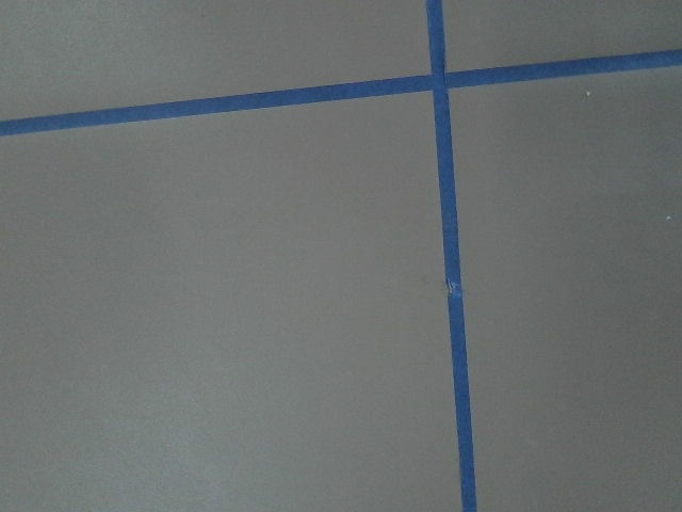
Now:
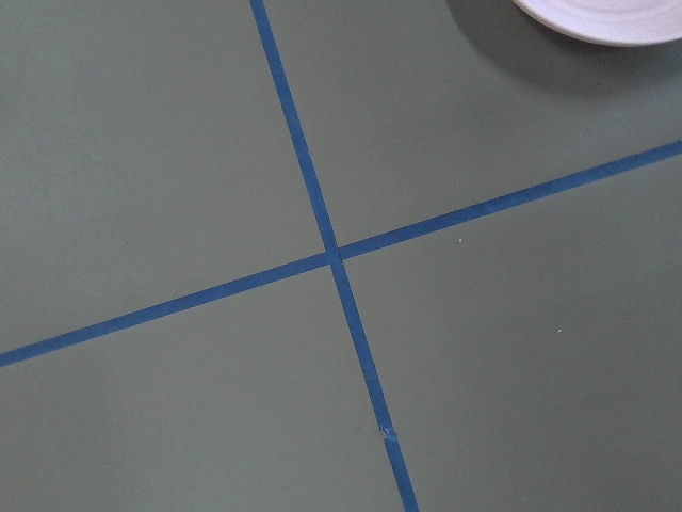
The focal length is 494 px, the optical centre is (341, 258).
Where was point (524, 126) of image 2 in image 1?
out of view
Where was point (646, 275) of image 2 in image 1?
out of view
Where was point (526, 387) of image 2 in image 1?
[614, 270]
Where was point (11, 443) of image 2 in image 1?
[39, 218]
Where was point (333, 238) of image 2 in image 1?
[443, 61]
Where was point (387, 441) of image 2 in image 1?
[451, 295]
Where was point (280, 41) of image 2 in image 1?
out of view
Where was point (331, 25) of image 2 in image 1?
out of view
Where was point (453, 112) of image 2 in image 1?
out of view
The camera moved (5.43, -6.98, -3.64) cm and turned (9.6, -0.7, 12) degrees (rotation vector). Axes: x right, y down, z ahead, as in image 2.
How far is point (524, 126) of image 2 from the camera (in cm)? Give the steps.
In image 1: out of view, so can't triangulate
Depth ≈ 36.8 cm
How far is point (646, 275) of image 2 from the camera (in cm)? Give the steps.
In image 1: out of view, so can't triangulate
Depth ≈ 35.7 cm
